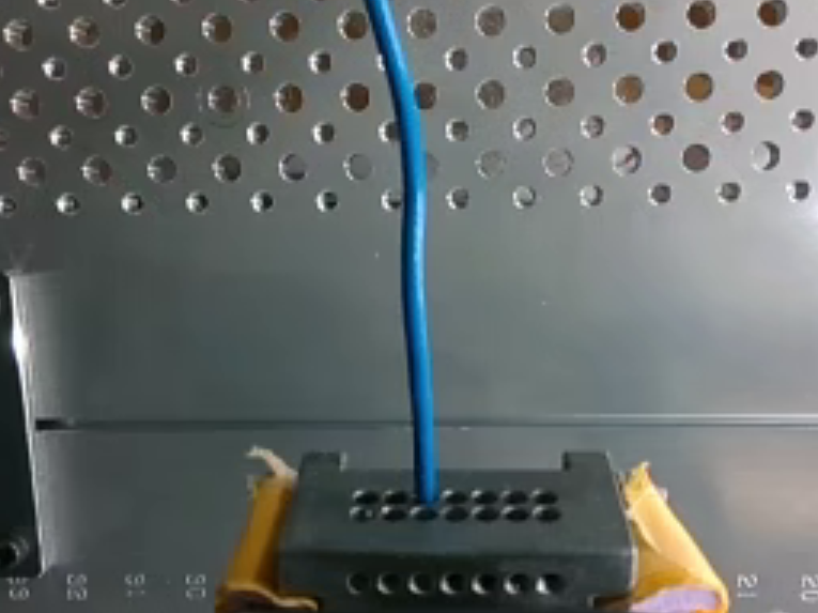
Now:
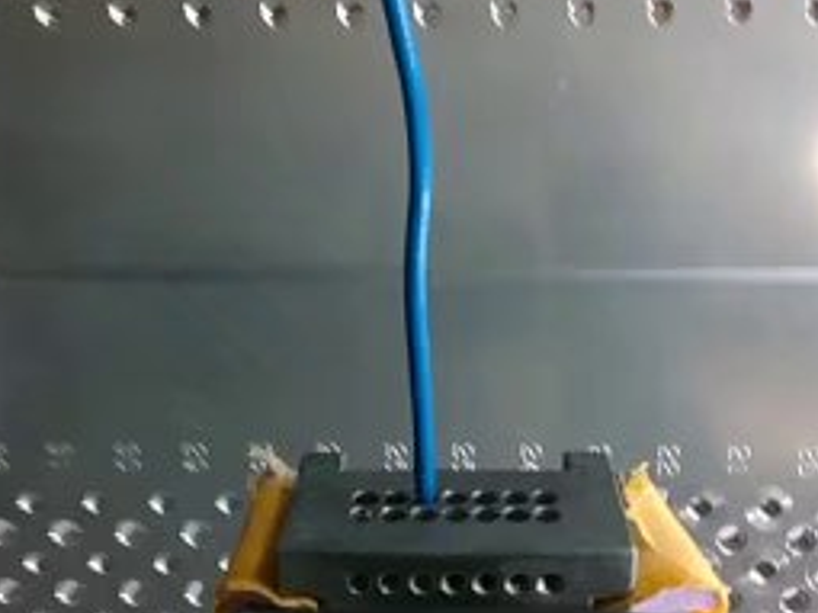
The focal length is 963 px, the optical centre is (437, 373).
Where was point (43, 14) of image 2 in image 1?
[127, 203]
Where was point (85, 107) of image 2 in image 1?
[162, 282]
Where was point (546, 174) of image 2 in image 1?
[564, 335]
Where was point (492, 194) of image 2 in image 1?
[516, 351]
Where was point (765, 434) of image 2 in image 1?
[768, 562]
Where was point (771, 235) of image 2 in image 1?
[766, 386]
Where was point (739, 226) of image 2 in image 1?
[736, 378]
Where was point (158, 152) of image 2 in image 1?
[224, 319]
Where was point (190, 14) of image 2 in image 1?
[255, 202]
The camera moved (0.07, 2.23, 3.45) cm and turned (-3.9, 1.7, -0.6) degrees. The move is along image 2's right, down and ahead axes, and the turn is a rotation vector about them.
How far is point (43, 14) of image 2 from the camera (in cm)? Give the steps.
Same point in image 1: (127, 203)
Lens distortion: small
Corrected for the turn = (127, 203) rotated by (3.9, -1.7, 0.6) degrees = (92, 129)
Disparity in y = 129 - 14 = 115 px
Pixels from centre = 129 - 373 = -244 px
Depth = (focal length * move down - pixels from centre * move ahead) / disparity = (963 * 2.23 - (-244) * 3.45) / 115 = (2147.49 - (-841.8)) / 115 = 2989.29 / 115 = 26.0 cm
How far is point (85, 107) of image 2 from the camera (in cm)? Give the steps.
Same point in image 1: (162, 282)
Lens distortion: small
Corrected for the turn = (162, 282) rotated by (3.9, -1.7, 0.6) degrees = (130, 211)
Disparity in y = 211 - 107 = 104 px
Pixels from centre = 211 - 373 = -162 px
Depth = (focal length * move down - pixels from centre * move ahead) / disparity = (963 * 2.23 - (-162) * 3.45) / 104 = (2147.49 - (-558.9)) / 104 = 2706.39 / 104 = 26.0 cm
